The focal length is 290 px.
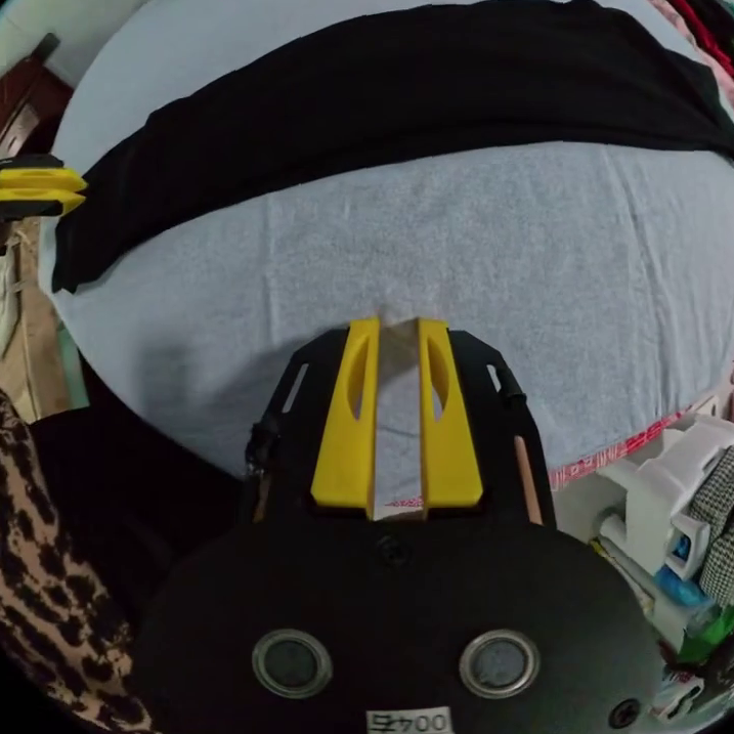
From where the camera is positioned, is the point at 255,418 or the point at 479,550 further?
the point at 255,418

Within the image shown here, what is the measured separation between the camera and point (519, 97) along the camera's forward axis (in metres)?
0.16

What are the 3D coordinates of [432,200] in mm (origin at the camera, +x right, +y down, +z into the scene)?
(48, -127, 189)

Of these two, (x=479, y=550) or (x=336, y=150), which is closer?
(x=479, y=550)

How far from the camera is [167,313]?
0.23 metres

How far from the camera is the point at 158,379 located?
0.24m

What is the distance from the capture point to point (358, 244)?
200 mm

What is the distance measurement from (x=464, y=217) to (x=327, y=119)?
14.4 centimetres

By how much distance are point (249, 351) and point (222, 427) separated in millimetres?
73

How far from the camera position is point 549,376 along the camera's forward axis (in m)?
0.19

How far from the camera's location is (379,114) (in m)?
0.18

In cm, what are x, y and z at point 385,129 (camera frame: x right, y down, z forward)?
(1.0, -19.4, 18.3)

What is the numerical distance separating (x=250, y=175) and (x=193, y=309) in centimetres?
12.6

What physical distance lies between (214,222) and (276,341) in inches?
4.89

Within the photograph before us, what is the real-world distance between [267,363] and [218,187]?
167 millimetres

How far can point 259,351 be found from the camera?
220mm

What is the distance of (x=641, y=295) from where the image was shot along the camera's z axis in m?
0.17

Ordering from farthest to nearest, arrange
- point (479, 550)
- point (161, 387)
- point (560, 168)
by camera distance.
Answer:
point (161, 387) > point (560, 168) > point (479, 550)

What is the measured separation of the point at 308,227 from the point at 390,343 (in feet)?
0.36

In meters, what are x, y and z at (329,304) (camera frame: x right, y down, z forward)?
(-0.028, -0.045, 0.205)

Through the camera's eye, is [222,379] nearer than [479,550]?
No

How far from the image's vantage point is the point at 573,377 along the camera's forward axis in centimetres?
19.1

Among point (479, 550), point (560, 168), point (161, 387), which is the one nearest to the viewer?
point (479, 550)
